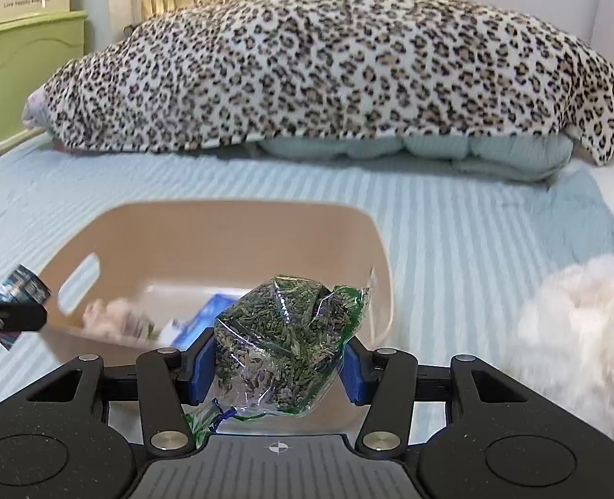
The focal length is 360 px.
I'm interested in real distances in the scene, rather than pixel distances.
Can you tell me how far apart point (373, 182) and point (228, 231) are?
34.7cm

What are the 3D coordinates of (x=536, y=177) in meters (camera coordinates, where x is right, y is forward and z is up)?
(0.494, 0.646, 0.153)

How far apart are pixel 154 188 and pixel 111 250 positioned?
1.014 ft

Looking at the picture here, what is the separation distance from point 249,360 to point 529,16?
793 mm

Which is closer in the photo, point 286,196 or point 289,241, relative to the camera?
point 289,241

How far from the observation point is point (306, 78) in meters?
0.611

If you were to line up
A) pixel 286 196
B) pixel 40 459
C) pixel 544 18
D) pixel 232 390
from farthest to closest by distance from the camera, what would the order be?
pixel 544 18, pixel 286 196, pixel 232 390, pixel 40 459

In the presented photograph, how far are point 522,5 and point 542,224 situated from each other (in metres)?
0.962

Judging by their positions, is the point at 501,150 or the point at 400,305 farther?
the point at 501,150

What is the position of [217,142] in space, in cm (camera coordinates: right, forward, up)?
(-18.7, 71.9, 22.7)

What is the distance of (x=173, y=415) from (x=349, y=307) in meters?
0.076

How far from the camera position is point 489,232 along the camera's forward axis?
0.503m

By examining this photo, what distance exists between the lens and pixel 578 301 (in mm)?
259

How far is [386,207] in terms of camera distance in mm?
566

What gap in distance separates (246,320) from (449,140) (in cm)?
66.8

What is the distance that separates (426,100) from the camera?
0.588m

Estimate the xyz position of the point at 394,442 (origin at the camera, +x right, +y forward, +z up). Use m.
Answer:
(0.017, 0.058, -0.035)

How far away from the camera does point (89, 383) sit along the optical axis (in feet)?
0.227

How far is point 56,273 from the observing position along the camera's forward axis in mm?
279

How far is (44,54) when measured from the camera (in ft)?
3.132

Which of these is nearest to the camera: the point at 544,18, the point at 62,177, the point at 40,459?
the point at 40,459

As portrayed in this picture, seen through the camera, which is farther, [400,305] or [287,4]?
[287,4]

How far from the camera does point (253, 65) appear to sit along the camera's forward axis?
61.9cm
